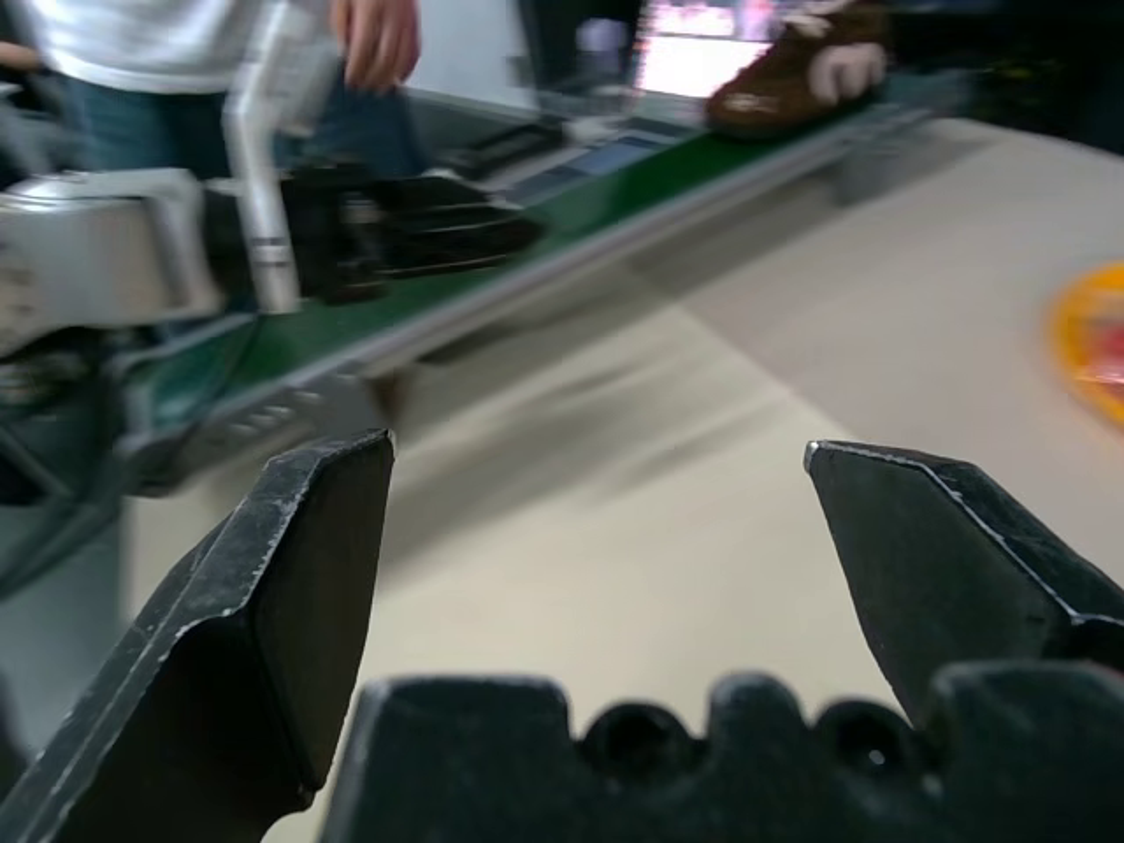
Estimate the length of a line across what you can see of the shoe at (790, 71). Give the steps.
Real size ≈ 15.0 cm
Opposite edges: (706, 106), (890, 31)
Size in pixels = √((890 - 706)² + (106 - 31)²) = 199 px
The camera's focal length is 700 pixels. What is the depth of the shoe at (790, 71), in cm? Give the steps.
Distance = focal length × real size / size in pixels = 700 × 15.0 / 199 = 52.8 cm
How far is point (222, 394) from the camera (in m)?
0.369
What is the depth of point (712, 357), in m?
0.450
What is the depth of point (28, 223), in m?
0.260
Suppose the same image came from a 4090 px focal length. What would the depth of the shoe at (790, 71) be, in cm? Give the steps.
Distance = focal length × real size / size in pixels = 4090 × 15.0 / 199 = 308.3 cm
